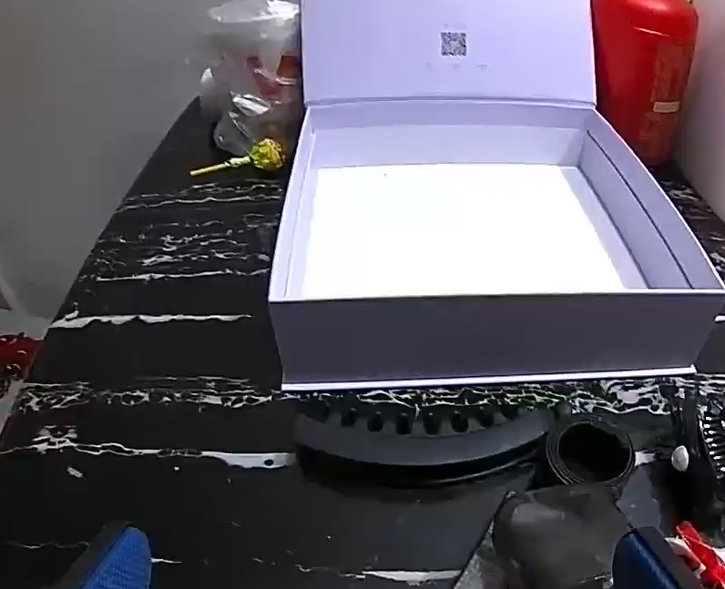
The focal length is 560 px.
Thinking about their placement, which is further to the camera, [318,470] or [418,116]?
[418,116]

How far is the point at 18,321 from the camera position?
2.453 ft

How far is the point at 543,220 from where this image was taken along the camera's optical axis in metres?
0.370

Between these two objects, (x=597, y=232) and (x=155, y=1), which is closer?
(x=597, y=232)

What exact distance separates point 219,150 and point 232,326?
23.6cm

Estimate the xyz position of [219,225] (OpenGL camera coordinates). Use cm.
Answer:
(-10.3, 5.1, -39.3)

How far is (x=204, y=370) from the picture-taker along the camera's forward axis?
288 millimetres

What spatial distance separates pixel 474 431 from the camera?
231mm

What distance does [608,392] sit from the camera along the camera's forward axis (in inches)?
10.32

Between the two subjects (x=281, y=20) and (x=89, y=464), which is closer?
(x=89, y=464)

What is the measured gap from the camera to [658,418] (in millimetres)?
248

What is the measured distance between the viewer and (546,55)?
15.17 inches

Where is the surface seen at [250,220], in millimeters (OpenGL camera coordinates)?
(-79, 54, -393)

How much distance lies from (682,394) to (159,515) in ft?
0.877

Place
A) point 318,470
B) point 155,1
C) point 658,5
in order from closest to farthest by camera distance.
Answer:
point 318,470, point 658,5, point 155,1

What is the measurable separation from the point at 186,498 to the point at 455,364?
141 mm

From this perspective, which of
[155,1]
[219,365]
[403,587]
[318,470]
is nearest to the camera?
[403,587]

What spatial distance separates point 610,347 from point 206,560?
21.3cm

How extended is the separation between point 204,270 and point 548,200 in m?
0.246

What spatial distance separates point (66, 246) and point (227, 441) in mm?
678

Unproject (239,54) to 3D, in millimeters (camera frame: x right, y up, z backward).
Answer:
(-95, 188, -399)

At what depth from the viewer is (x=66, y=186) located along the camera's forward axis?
0.713m

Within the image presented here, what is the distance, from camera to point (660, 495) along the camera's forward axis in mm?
215
